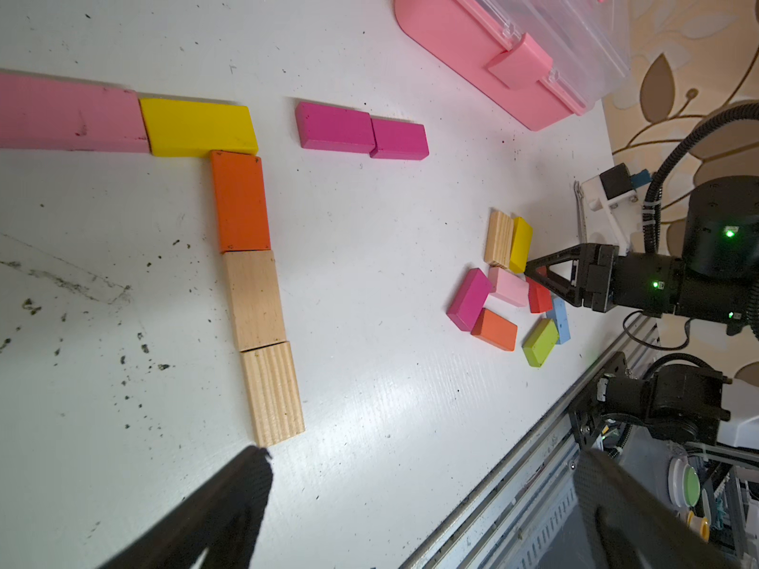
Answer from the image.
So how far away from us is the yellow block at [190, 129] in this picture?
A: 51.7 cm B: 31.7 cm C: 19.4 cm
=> C
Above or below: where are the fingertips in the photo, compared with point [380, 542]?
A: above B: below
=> A
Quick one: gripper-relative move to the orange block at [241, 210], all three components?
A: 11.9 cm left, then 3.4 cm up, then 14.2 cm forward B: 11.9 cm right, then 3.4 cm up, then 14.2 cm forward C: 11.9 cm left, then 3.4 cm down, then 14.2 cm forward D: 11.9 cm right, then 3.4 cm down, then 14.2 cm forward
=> A
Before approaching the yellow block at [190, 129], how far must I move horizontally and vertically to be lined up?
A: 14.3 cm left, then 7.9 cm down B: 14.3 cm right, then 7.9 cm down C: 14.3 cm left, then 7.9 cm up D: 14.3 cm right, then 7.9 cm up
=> C
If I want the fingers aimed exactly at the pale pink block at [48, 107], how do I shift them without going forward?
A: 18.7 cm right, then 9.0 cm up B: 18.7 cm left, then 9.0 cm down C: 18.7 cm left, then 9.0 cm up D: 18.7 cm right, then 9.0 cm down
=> C
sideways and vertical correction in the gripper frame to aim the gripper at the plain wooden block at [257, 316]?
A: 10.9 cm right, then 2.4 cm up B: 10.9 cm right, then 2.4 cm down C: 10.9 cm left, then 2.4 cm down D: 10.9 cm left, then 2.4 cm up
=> C
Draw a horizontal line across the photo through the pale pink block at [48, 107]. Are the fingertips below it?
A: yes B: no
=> A
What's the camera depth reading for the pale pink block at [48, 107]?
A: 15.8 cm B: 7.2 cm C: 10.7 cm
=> A
